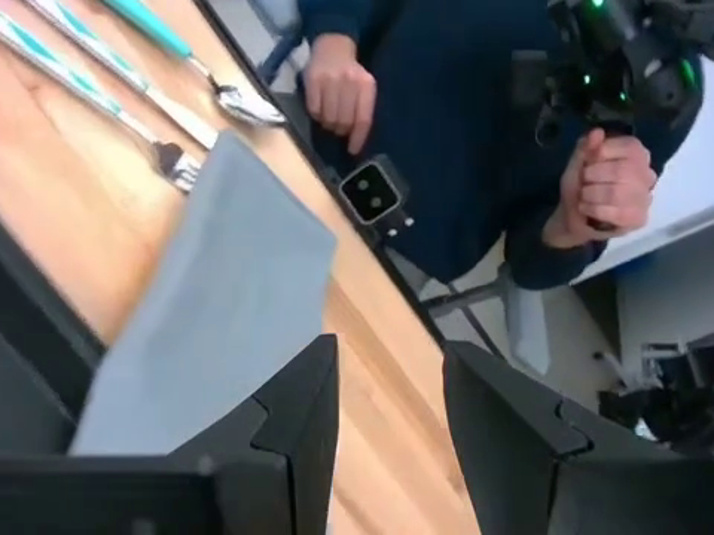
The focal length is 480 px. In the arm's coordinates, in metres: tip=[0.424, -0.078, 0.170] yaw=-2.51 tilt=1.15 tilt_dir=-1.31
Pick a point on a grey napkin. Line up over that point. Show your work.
Grey napkin: at (219, 314)
Where the gripper would land: (117, 506)
Offset right in the picture ≈ 0.024 m
Offset up in the picture ≈ 0.107 m
Picture right, in the arm's axes = (cos(yaw), sin(yaw)) = (cos(-2.51), sin(-2.51)) = (-0.807, -0.590)
Picture up, in the arm's axes = (-sin(yaw), cos(yaw)) = (0.590, -0.807)
Move = offset right × picture right + offset up × picture up = 0.024 × (-0.807, -0.590) + 0.107 × (0.590, -0.807) = (0.044, -0.101) m
Target = tip + move = (0.424, -0.078) + (0.044, -0.101) = (0.468, -0.179) m
Distance to move = √(0.044² + (-0.101)²) = 0.110 m
Lined up already (within 0.02 m)? 0.110 ≥ 0.02, so no
